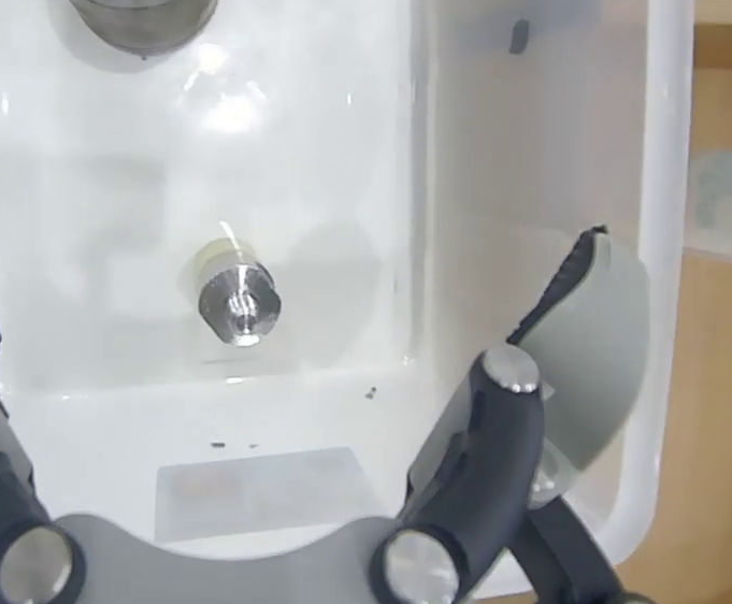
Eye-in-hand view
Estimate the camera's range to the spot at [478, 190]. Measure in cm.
Approx. 17.9 centimeters
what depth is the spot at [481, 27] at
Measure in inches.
Approx. 6.3 inches
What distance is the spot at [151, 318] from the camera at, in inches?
Approx. 7.3 inches
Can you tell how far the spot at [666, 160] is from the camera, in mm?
Approx. 120 millimeters
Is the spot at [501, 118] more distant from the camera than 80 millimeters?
Yep
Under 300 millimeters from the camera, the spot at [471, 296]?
Yep
